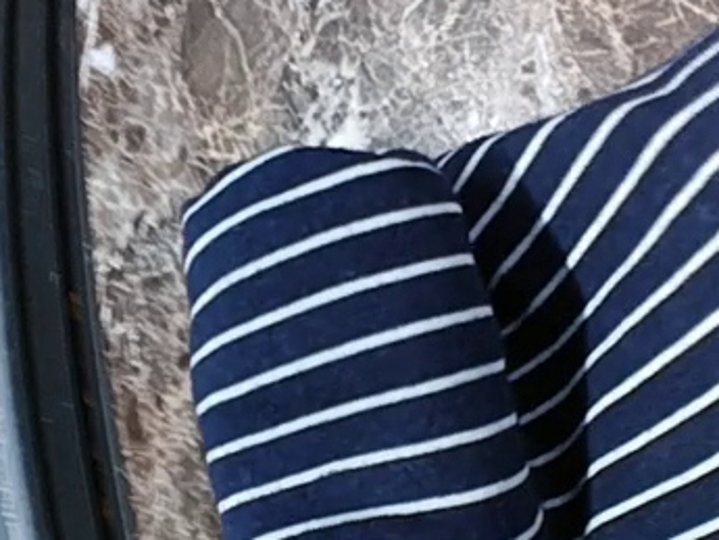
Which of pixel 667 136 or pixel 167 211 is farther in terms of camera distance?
pixel 167 211

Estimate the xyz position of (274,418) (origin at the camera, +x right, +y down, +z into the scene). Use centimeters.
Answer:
(-1.0, 1.7, 8.0)

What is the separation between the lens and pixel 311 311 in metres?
0.081

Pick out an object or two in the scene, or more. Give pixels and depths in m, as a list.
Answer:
- underwear (661,411): 0.080 m

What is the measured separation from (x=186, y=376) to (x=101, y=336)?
0.037m

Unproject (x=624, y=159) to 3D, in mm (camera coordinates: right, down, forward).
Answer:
(33, -14, 86)

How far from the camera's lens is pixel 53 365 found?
191 mm

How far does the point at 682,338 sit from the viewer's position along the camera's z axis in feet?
0.257

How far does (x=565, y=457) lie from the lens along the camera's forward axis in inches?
3.60

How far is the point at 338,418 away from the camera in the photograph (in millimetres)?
78

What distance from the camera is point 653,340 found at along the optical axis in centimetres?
8.2

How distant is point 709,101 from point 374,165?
0.041 meters

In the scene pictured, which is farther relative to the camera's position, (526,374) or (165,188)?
(165,188)

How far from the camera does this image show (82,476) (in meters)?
0.180

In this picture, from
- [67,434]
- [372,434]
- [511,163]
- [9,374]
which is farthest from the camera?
[9,374]

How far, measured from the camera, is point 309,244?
82mm

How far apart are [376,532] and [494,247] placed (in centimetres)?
4.5

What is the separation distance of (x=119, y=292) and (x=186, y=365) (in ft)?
0.105
